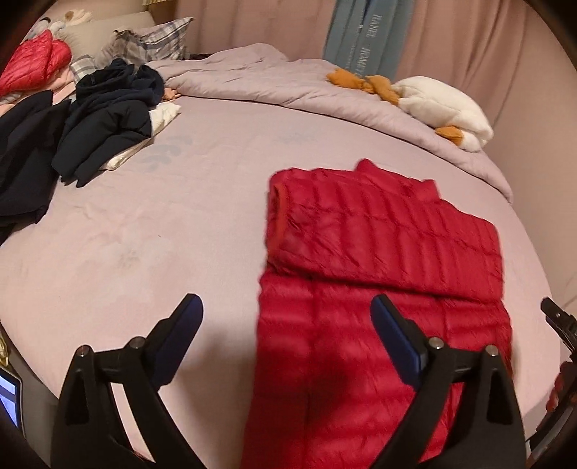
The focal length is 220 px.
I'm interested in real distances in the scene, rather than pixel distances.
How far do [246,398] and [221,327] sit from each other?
76 mm

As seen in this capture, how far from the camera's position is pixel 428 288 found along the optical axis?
0.711 ft

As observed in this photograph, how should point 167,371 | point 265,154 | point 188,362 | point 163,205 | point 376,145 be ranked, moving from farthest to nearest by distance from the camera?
point 376,145 → point 265,154 → point 163,205 → point 188,362 → point 167,371

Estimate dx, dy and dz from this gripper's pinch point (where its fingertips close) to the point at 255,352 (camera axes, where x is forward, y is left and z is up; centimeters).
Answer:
(6.2, 3.1, -7.6)

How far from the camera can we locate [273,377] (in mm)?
165

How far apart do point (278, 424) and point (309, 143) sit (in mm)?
497

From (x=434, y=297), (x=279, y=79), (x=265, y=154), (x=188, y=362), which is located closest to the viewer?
(x=188, y=362)

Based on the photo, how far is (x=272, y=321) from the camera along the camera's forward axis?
198 millimetres

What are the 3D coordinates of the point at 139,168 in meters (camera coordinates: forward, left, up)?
(0.336, 0.280, 0.129)

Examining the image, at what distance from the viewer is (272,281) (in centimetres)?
22.9

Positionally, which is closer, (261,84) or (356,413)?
(356,413)

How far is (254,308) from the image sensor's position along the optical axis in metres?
0.221

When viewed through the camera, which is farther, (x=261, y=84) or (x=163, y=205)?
(x=261, y=84)

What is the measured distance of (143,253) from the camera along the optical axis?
0.772ft

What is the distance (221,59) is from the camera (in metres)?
0.767

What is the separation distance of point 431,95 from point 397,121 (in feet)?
0.790

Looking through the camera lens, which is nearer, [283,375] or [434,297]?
[283,375]

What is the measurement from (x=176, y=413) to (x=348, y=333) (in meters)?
0.186

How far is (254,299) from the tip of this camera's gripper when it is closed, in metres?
0.108

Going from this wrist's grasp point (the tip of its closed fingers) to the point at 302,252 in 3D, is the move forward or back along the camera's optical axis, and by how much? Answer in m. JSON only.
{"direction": "forward", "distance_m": 0.084}

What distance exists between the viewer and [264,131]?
47.8cm

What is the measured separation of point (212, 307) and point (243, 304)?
33mm

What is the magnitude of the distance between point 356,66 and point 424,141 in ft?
2.661

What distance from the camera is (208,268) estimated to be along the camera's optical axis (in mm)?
242

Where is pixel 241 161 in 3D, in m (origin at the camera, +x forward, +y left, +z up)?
(0.382, 0.085, 0.138)

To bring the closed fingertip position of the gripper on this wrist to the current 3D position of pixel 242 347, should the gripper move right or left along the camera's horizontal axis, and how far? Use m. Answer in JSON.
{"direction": "left", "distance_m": 0.044}

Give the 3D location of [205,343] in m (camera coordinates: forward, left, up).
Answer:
(0.188, 0.080, -0.104)
